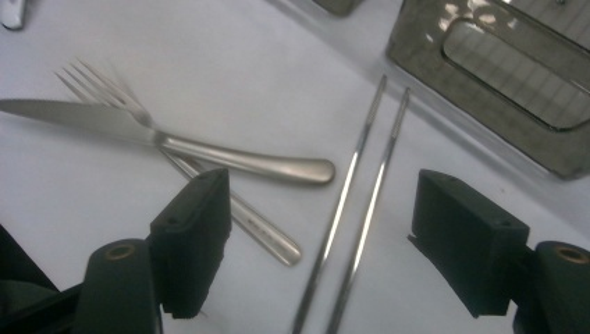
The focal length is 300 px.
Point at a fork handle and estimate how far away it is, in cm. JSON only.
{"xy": [295, 170], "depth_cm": 19.1}
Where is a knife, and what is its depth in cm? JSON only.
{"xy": [109, 121], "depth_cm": 19.2}
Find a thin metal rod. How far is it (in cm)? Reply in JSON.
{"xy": [330, 233], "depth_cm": 18.5}
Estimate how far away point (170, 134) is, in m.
0.194
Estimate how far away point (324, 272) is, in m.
0.179
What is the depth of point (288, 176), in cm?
19.0
